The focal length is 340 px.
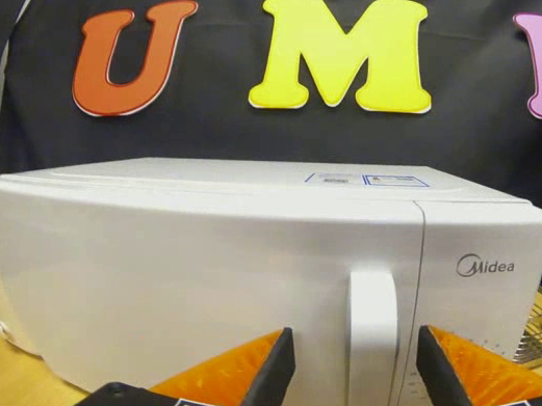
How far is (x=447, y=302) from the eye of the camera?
12.9 cm

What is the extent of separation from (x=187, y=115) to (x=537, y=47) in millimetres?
710

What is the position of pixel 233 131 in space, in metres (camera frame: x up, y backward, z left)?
(0.142, -0.582, 0.071)

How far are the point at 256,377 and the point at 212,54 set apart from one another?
2.019 feet

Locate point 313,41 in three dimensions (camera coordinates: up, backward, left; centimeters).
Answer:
(33.8, -54.5, -6.2)

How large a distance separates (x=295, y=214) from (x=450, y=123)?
50.8 cm

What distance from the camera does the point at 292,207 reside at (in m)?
0.144

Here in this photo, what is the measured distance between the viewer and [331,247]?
135mm

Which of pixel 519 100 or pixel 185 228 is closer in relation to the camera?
pixel 185 228

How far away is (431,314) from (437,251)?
0.118 feet

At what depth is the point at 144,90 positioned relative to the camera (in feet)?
1.950

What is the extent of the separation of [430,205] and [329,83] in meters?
0.479

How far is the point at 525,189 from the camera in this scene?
1.583 ft

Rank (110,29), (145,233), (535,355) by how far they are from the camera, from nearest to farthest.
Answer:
(145,233) < (535,355) < (110,29)

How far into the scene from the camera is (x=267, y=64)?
56.1cm

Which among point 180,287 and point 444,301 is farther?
point 180,287

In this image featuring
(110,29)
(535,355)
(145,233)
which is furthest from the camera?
(110,29)

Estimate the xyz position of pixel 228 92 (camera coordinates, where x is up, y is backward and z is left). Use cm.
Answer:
(22.3, -57.7, 8.7)

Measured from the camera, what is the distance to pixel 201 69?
1.899ft

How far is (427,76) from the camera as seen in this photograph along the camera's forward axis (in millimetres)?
513

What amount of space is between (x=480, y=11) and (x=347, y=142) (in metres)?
0.425

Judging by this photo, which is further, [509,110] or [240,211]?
[509,110]

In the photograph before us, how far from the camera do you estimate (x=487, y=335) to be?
127 mm
